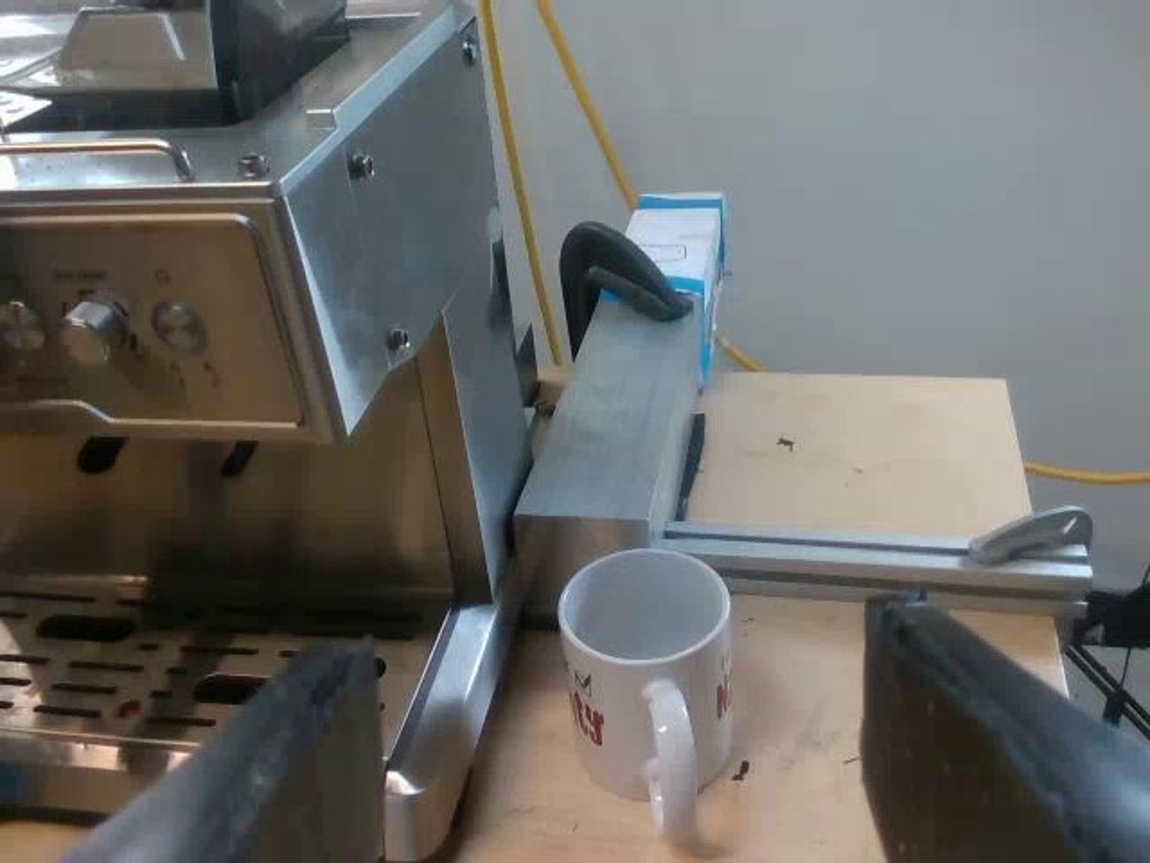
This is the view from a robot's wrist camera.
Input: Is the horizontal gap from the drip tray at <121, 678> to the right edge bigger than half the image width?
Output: yes
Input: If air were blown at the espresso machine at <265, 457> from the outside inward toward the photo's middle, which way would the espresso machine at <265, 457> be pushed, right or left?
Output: right
